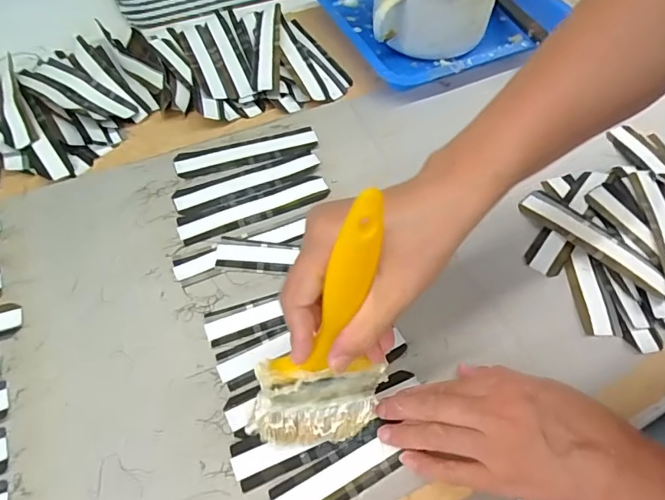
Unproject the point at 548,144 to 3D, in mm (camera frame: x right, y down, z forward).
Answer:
(123, -60, 283)

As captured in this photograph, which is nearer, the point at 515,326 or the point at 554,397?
the point at 554,397

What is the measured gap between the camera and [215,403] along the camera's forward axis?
1.164 feet

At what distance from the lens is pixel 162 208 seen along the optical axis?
1.489 feet

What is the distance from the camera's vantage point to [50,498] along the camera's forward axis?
1.038ft

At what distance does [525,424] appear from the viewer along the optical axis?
30.1 centimetres

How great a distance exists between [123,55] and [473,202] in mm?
442

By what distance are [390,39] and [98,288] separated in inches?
15.87

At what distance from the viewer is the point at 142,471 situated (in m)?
0.327

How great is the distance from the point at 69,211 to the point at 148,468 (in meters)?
0.242

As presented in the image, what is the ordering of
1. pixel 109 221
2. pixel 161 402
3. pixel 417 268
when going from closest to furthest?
pixel 417 268 → pixel 161 402 → pixel 109 221

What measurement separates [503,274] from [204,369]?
10.07 inches

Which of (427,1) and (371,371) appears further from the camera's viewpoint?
(427,1)

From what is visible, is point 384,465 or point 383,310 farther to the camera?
point 384,465

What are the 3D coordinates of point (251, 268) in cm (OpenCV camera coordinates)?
(-6.8, 1.5, 42.2)

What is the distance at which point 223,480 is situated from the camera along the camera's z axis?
0.327 metres

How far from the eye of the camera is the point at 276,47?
21.80 inches

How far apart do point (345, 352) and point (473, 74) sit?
420 millimetres

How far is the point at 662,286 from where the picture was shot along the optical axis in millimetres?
408

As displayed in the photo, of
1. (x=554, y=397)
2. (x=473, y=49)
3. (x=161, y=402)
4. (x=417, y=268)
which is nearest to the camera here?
(x=417, y=268)

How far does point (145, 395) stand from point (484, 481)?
0.236 metres

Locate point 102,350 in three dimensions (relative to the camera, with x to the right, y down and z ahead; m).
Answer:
(-0.172, 0.075, 0.371)

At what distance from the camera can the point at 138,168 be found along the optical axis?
0.477 metres
